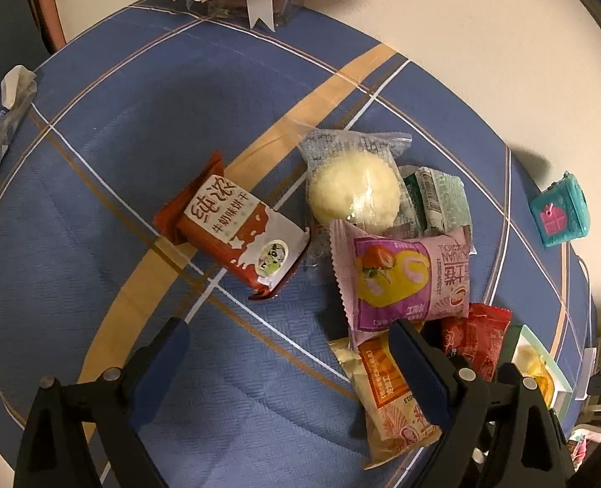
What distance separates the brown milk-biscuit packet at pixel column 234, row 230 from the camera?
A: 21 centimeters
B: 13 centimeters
B

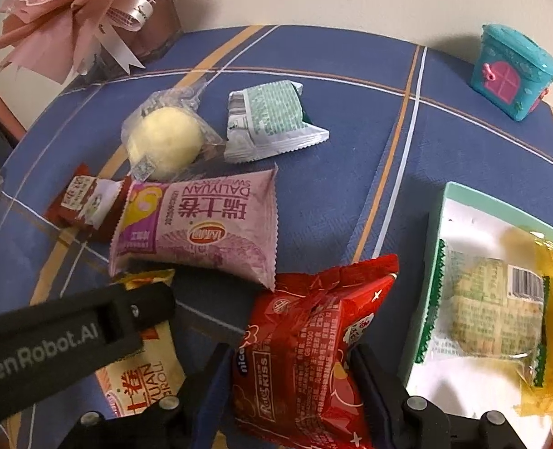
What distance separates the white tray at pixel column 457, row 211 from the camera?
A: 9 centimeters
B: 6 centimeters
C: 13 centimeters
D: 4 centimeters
C

